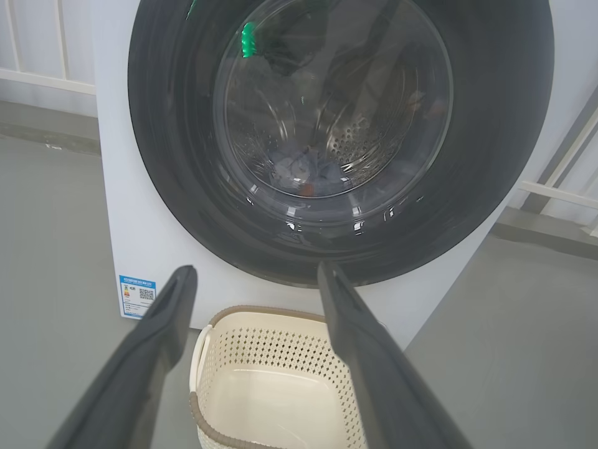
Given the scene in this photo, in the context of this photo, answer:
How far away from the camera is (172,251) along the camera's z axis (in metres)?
0.481

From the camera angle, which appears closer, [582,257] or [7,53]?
[7,53]

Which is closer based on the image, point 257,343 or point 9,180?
point 257,343

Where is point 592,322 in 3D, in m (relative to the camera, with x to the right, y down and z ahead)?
(0.872, 0.292, 0.971)

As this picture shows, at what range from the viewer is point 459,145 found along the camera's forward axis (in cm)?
38.3

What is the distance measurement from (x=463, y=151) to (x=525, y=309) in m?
0.796

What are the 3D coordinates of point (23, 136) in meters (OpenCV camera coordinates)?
(-0.958, -0.305, 0.942)

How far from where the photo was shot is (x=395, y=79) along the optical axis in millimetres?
381

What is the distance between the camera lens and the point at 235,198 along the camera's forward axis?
1.406 ft

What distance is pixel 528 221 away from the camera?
1.402m

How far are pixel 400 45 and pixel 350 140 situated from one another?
0.126 meters

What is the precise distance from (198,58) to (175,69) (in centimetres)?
2.9

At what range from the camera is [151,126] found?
34.6cm

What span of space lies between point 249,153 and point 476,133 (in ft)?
0.912

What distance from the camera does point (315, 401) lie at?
22.02 inches

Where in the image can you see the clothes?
(303, 168)

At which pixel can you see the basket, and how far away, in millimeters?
(266, 350), 564 millimeters

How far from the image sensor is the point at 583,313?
1.004 m

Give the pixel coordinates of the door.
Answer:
(179, 156)

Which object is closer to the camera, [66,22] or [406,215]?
[406,215]
